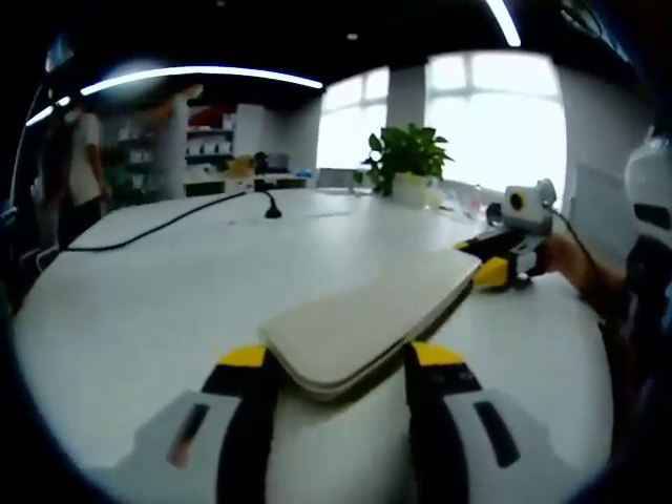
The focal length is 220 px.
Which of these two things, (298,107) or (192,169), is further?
(298,107)

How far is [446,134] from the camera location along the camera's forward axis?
2157mm

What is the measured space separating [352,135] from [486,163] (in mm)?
2230

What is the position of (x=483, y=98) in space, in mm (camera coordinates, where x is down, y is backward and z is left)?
(-1720, -1642, -1600)

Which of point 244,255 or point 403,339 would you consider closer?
point 403,339

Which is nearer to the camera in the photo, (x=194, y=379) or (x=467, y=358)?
(x=194, y=379)

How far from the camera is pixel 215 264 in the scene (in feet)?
0.744

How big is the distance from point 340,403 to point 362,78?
408.5 centimetres

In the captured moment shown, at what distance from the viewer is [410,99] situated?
92.87 inches

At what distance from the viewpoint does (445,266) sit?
20.3 cm

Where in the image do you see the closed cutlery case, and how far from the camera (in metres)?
[368, 326], 0.115 metres

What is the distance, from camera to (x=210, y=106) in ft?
10.958

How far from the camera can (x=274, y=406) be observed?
81 mm

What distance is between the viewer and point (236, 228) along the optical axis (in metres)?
0.368

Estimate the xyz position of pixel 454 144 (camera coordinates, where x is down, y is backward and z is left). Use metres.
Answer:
(-1.242, -2.121, -1.314)

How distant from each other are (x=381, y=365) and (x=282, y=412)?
0.211ft

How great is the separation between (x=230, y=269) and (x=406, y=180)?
2.600ft

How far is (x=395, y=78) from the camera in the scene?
2407 mm
